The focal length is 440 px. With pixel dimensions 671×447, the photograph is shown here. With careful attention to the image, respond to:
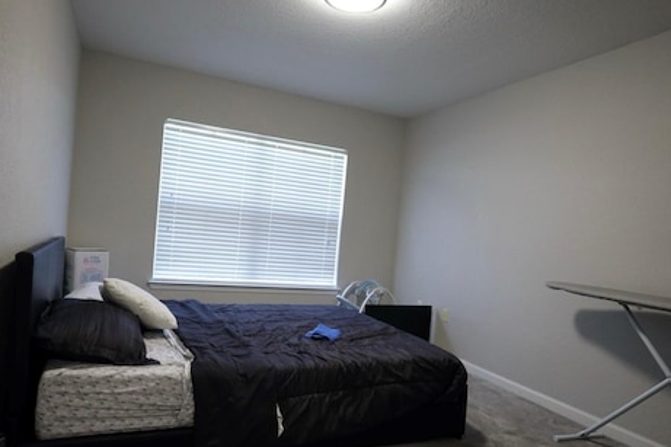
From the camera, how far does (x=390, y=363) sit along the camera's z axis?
241cm

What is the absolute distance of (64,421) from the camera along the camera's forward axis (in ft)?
5.73

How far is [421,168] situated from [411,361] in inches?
107

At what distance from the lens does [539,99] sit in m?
3.53

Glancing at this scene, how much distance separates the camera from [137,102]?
12.7 ft

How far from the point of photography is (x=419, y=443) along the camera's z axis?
2.44m

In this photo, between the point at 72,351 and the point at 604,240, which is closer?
the point at 72,351

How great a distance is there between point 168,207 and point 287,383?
252 centimetres

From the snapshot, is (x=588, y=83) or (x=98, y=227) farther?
(x=98, y=227)

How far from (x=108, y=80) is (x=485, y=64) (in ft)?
10.1

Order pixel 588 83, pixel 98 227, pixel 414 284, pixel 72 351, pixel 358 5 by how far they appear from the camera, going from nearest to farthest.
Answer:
pixel 72 351
pixel 358 5
pixel 588 83
pixel 98 227
pixel 414 284

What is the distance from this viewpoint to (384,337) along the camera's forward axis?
291 centimetres

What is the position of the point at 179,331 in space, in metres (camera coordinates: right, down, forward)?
(-0.95, 0.66, 2.61)

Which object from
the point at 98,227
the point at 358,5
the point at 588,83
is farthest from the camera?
the point at 98,227

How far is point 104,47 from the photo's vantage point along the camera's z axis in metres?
3.63

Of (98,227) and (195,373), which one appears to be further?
(98,227)

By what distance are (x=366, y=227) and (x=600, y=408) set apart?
2.75m

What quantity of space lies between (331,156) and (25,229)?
3.11m

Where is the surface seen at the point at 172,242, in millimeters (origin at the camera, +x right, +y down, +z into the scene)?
(-1543, 186, 4087)

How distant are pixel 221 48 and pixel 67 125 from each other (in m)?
1.29

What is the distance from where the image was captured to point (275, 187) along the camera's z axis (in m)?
4.51

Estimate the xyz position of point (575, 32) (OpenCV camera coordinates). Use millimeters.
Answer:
(1502, -1187, 2863)

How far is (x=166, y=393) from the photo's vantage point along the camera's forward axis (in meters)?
1.90
